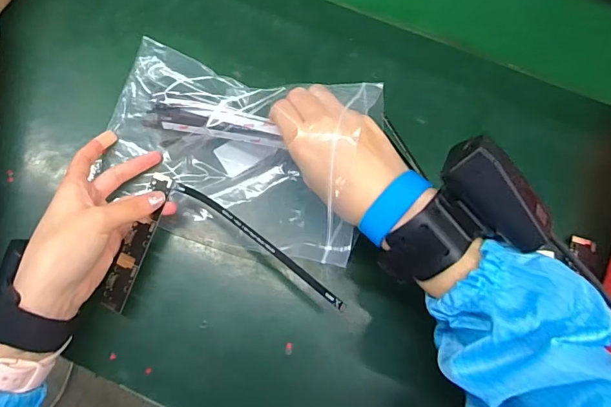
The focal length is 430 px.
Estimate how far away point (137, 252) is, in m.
0.33
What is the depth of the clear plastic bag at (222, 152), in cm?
36.1
